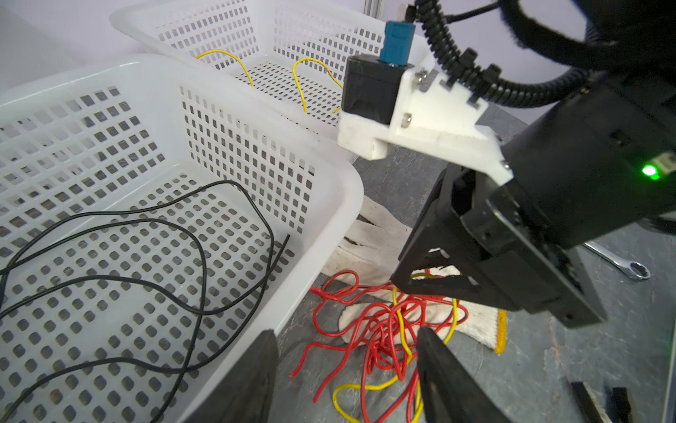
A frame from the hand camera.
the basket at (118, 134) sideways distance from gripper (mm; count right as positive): -215
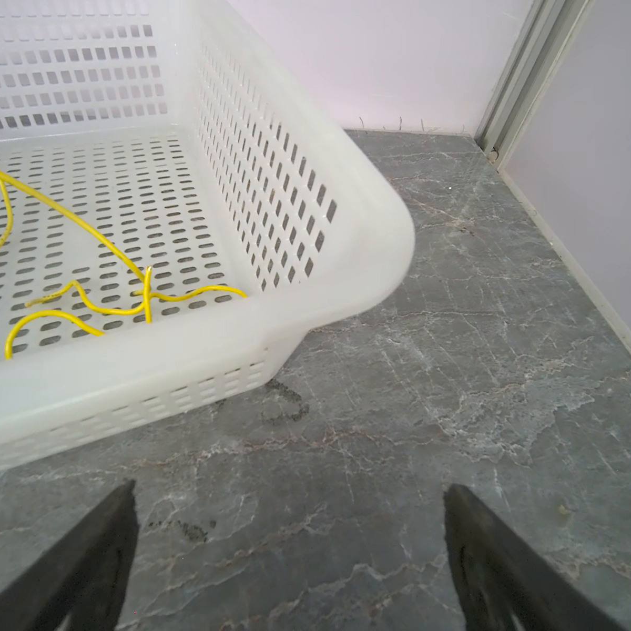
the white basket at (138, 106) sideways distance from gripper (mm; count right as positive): -134
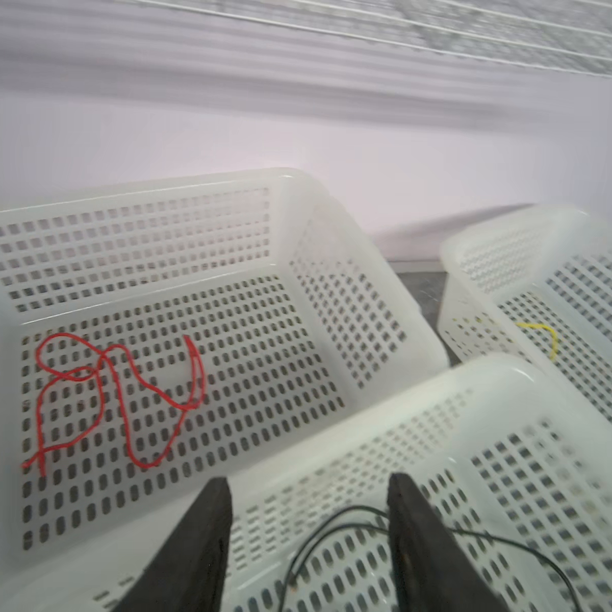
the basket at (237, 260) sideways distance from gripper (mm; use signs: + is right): -70
